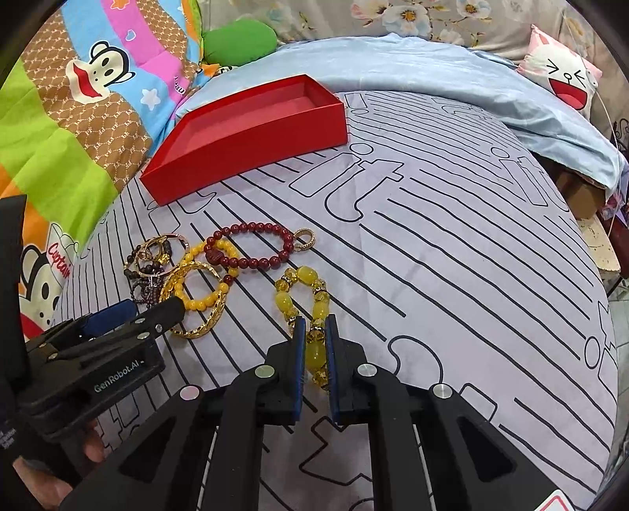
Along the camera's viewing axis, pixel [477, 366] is 4.2 in out.
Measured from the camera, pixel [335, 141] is 9.4 in away.
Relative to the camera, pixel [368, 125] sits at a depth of 10.6 in.
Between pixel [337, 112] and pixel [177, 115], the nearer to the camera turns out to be pixel [337, 112].
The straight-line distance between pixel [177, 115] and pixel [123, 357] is 23.7 in.
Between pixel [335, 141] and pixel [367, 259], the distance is 6.0 in.
